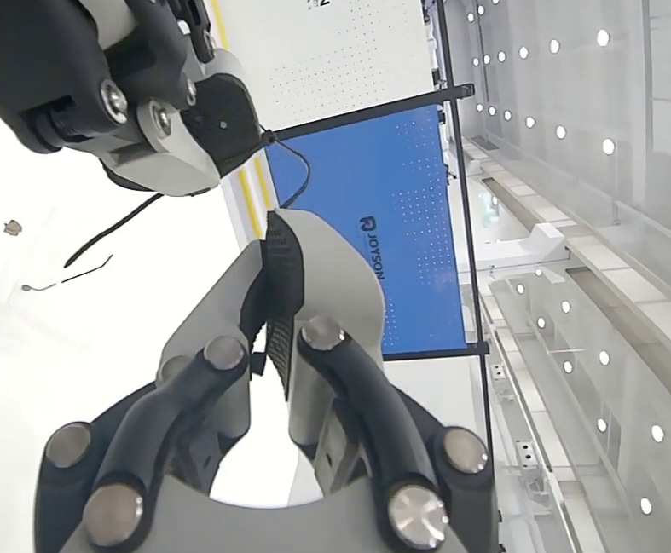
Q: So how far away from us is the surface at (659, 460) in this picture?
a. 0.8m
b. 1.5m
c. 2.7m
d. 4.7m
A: d.
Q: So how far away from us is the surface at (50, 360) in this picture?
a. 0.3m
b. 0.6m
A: a.
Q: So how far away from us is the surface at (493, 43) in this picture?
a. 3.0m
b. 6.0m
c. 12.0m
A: b.
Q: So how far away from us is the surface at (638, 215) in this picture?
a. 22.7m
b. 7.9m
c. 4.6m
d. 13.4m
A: c.
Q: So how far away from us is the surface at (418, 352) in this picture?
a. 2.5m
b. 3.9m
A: a.
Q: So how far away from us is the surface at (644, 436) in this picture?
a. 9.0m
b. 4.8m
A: b.
